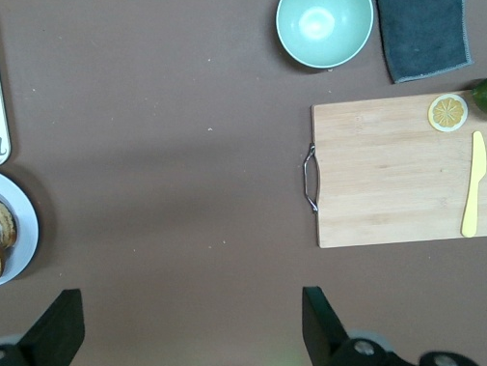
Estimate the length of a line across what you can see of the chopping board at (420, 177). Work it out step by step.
Real span ~ 23.6 cm
Edges: (417, 96), (423, 240)
Apparent span = sqrt((423 - 417)**2 + (240 - 96)**2) = 144 px
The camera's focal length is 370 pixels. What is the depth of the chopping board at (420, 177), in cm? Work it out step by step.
Depth = focal length * real span / apparent span = 370 * 23.6 / 144 = 60.6 cm
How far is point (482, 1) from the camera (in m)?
0.551
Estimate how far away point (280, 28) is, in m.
0.531
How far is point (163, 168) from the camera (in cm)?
61.4
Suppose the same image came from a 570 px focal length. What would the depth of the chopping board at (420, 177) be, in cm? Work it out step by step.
Depth = focal length * real span / apparent span = 570 * 23.6 / 144 = 93.4 cm
